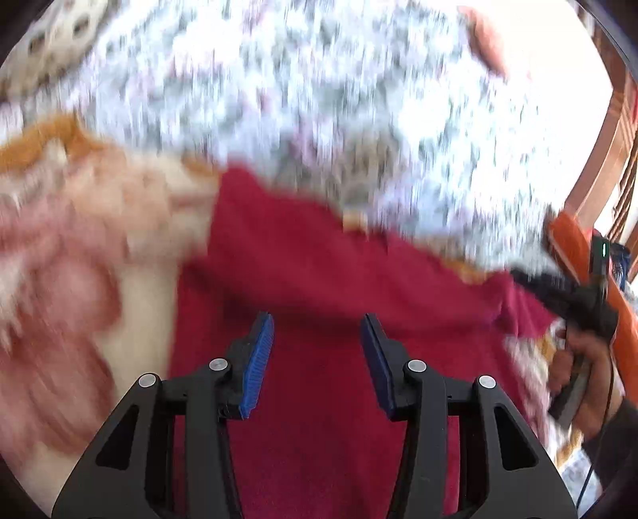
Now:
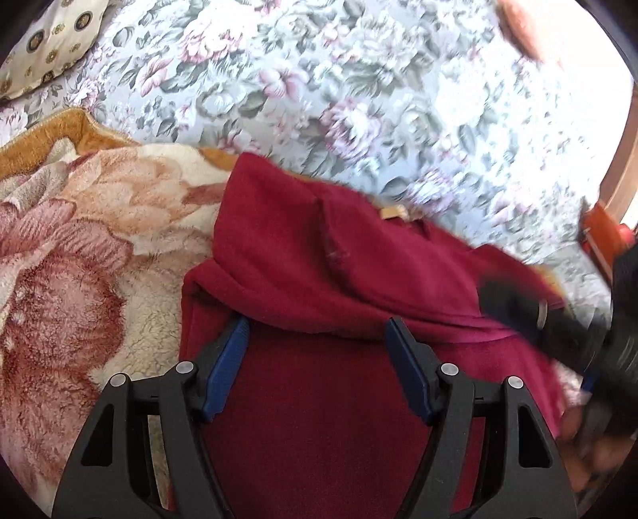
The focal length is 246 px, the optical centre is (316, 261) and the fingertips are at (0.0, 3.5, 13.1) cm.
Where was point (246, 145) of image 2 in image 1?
[223, 160]
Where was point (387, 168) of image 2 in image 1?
[349, 182]
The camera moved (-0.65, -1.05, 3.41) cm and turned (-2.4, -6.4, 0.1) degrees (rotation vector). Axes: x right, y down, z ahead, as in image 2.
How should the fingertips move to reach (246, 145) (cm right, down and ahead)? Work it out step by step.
In image 1: (223, 160)
Lens distortion: too large to triangulate
Estimated depth ≈ 28.3 cm
Right of the camera ≈ -9.0 cm
Down from the camera ≈ -14.9 cm
From the fingertips = (right, down, depth) − fingertips = (-9.0, -14.9, 28.3) − (0.0, 3.5, 13.1) = (-9.0, -18.4, 15.2) cm
Between the fingers? no
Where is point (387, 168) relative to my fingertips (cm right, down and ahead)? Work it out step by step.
In image 1: (349, 182)
Lens distortion: small
With the camera's turn undone = (349, 182) rotated by (2.4, 6.4, -0.1) degrees = (378, 169)
Shift in x = 378 − 387 = -9 px, too small to triangulate
Estimated depth ≈ 30.7 cm
Right of the camera ≈ 9.7 cm
Down from the camera ≈ -12.6 cm
From the fingertips = (right, down, depth) − fingertips = (9.7, -12.6, 30.7) − (0.0, 3.5, 13.1) = (9.7, -16.1, 17.6) cm
Between the fingers? no
